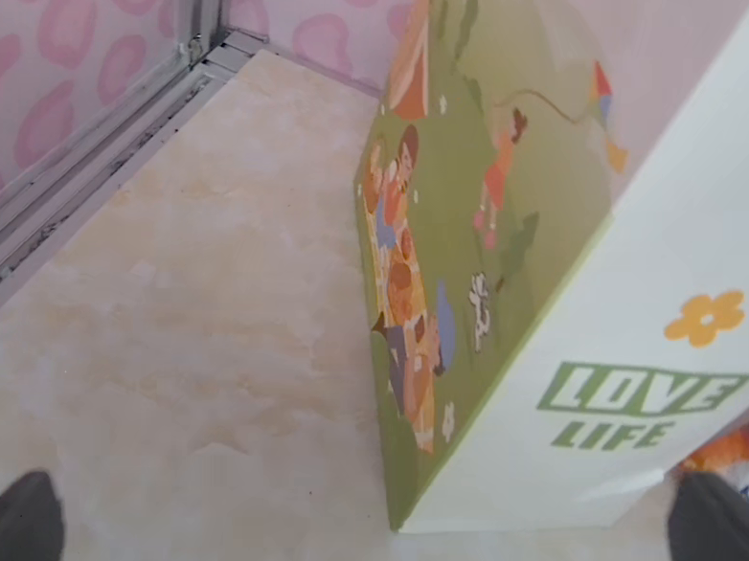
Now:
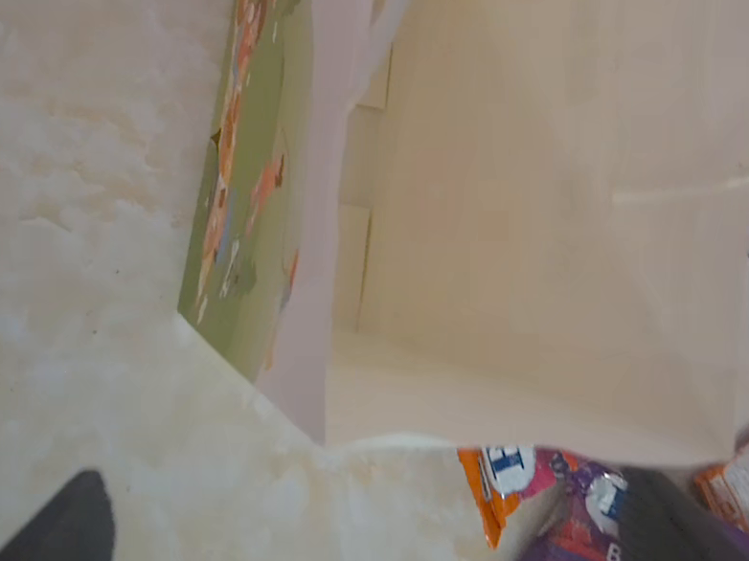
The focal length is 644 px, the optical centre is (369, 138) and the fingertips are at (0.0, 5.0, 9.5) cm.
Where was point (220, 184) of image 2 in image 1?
[413, 353]
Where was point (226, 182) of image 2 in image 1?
[425, 342]
